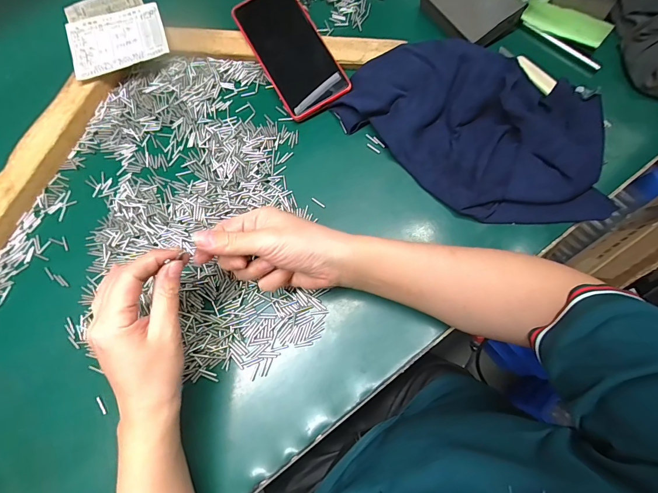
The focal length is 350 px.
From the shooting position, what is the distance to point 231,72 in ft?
1.385

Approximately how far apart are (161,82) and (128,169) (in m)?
0.118

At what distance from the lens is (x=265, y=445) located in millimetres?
316

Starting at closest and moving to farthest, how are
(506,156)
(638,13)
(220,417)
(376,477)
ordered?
1. (376,477)
2. (220,417)
3. (506,156)
4. (638,13)

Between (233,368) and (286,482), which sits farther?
(286,482)

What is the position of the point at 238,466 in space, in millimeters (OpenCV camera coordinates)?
(-81, 197, 313)

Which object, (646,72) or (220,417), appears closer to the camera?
(220,417)

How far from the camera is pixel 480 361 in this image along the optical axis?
0.543 m

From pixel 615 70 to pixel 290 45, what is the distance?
15.12 inches

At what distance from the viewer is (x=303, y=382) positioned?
328 mm

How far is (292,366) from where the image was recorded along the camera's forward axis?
1.090 feet

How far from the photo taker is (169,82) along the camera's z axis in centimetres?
42.3

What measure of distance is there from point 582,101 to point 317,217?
1.046 feet

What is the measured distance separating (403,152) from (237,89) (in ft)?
0.704

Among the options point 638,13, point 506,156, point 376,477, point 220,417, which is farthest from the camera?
point 638,13

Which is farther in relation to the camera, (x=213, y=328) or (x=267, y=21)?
(x=267, y=21)

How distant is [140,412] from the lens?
0.249m

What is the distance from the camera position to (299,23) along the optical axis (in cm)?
40.9

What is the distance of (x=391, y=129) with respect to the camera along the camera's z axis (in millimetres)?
371

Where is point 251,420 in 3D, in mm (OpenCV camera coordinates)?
(-71, 161, 323)

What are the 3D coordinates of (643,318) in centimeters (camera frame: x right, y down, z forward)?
(20.3, 4.7, 22.6)

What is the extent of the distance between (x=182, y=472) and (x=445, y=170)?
1.192ft

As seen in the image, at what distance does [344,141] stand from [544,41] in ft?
0.884
